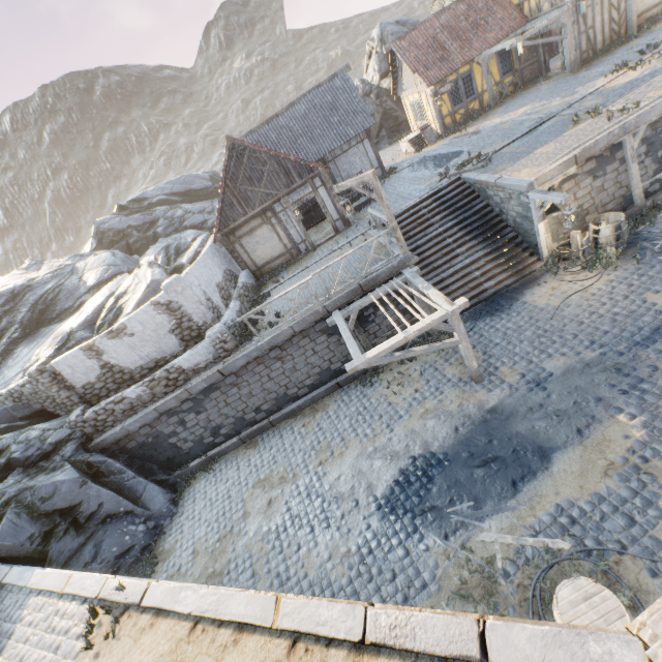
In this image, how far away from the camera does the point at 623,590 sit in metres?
5.51

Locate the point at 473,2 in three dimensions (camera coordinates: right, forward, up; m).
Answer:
(8.31, 19.33, 19.18)

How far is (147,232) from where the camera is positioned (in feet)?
95.6

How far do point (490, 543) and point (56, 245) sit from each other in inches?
3894

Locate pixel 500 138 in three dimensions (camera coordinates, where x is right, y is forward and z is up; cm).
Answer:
(802, 1570, 915)

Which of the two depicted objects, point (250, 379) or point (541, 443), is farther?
point (250, 379)

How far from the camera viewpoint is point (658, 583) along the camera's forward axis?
219 inches

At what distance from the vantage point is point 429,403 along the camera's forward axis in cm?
1051

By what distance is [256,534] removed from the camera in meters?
10.1

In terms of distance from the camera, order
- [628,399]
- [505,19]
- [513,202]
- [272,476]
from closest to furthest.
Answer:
[628,399]
[272,476]
[513,202]
[505,19]

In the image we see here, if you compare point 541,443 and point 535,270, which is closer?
point 541,443

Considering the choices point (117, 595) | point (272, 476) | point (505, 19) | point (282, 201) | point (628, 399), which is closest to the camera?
point (117, 595)

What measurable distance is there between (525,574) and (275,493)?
23.5 feet

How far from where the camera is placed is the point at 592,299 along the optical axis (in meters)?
10.4

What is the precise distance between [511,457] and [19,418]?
17.4 meters

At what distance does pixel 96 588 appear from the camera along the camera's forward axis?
6.93 metres

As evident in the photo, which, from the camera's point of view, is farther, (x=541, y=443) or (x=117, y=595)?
(x=541, y=443)

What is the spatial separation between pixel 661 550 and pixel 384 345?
6.37 metres

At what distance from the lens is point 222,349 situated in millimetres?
12016

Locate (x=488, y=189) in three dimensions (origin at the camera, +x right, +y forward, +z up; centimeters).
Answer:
(634, 1330, 567)

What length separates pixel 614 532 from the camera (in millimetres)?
6277

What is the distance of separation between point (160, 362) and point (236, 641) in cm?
1015

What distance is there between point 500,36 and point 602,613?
83.9 ft
